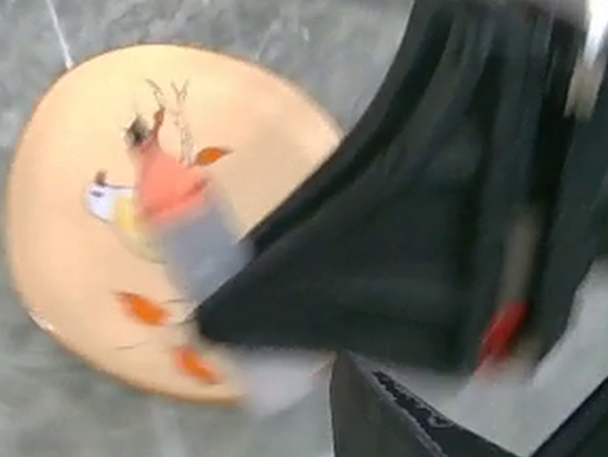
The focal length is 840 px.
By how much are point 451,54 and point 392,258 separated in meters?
0.06

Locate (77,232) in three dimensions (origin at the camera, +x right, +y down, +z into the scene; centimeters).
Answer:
(-11.5, 0.2, 41.4)

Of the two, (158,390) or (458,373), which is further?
(158,390)

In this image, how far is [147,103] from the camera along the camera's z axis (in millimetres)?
458

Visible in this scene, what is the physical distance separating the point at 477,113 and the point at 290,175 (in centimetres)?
26.5

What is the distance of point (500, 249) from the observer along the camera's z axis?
22.7 centimetres

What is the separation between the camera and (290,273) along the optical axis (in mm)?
239

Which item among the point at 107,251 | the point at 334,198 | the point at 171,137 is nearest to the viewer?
the point at 334,198

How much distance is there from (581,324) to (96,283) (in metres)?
0.30

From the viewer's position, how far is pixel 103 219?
424mm

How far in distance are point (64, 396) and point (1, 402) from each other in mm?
31

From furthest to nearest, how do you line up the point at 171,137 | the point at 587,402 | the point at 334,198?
the point at 587,402
the point at 171,137
the point at 334,198

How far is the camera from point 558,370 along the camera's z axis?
0.51 metres

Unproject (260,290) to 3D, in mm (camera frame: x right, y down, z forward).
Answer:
(-13, 18, 241)

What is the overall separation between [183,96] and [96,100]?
51 millimetres

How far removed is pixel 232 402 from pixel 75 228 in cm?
12.0

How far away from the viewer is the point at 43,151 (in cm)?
41.3

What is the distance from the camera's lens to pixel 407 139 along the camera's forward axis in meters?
0.22

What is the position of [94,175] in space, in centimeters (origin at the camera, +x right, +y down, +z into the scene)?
(-11.0, -2.8, 43.1)

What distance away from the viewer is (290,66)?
20.54 inches

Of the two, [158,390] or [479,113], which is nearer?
[479,113]

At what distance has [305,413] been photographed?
438 mm
